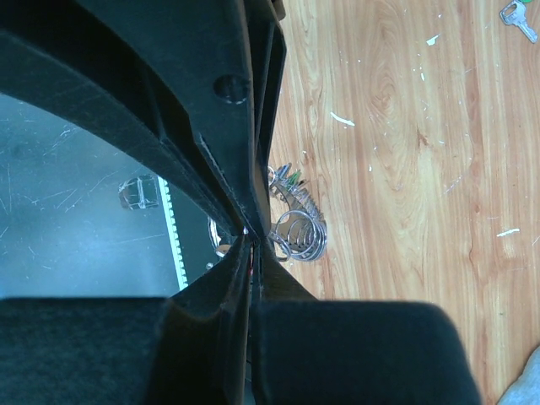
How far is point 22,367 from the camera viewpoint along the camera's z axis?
0.03 metres

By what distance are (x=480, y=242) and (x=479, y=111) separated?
0.16 meters

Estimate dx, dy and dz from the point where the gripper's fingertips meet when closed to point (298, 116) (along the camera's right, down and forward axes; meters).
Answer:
(0.046, -0.127, 0.273)

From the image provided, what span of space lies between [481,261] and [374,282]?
0.14m

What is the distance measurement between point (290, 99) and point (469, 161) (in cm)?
23.4

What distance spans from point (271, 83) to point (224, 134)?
0.05 meters

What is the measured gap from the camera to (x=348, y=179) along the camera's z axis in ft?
1.39

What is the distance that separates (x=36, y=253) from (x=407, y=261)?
1.792 feet

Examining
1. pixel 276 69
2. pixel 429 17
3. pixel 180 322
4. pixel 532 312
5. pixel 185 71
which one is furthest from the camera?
pixel 532 312

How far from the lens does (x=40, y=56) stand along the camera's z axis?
0.05 meters

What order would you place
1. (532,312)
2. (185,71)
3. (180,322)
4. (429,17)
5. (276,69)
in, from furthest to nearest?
(532,312), (429,17), (276,69), (185,71), (180,322)

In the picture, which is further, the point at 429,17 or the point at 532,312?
the point at 532,312

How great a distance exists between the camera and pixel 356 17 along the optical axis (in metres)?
0.40

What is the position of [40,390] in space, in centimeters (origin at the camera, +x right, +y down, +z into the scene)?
(-2.0, 1.6, 2.8)

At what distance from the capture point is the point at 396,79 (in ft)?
1.31

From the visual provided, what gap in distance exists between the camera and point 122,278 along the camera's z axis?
48.9 centimetres

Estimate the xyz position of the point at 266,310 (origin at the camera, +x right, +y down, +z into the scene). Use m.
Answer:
(0.000, 0.011, 0.033)

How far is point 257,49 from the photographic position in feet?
0.34

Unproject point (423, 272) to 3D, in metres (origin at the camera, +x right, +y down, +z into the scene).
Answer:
(0.204, 0.095, 0.426)

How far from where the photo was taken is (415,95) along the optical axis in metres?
0.40

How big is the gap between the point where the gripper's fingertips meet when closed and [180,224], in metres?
0.33

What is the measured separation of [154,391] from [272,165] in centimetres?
41.1

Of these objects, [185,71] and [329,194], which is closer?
[185,71]

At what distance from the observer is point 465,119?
39.5cm

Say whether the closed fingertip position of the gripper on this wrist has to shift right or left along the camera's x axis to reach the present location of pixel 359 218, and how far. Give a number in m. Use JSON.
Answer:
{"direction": "right", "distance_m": 0.127}

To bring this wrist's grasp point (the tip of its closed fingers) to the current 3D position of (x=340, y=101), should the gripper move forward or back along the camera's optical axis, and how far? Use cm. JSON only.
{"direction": "forward", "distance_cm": 26.3}

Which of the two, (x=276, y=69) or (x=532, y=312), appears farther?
(x=532, y=312)
